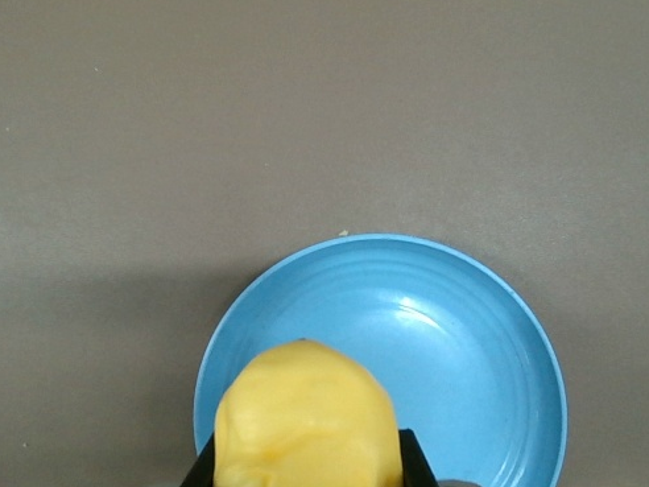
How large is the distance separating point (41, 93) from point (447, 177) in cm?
24.4

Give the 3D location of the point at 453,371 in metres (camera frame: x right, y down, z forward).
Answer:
(0.071, 0.070, 0.274)

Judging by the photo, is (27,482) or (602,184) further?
(27,482)

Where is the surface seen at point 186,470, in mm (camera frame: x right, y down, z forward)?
(-80, 132, 294)

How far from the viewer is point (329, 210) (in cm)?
29.3

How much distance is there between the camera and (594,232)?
278 mm

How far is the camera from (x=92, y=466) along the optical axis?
29.9 cm

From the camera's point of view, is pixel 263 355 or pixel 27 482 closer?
pixel 263 355

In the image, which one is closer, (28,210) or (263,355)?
(263,355)

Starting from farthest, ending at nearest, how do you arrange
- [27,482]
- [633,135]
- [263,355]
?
[27,482] > [633,135] > [263,355]

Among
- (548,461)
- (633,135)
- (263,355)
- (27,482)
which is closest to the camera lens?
(263,355)

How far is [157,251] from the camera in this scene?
0.989 feet

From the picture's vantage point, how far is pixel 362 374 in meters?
0.133

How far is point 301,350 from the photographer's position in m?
0.136

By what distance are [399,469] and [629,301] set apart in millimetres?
218

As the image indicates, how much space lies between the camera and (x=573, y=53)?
0.284m

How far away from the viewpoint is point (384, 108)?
11.52 inches

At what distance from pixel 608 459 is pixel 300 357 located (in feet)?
0.769

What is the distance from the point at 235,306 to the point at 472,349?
13.0 centimetres

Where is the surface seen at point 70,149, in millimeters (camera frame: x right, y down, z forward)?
(-149, -55, 309)

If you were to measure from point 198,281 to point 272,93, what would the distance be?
11.7 centimetres

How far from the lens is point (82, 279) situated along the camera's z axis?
1.000 ft

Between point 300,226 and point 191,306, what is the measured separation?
0.257 feet
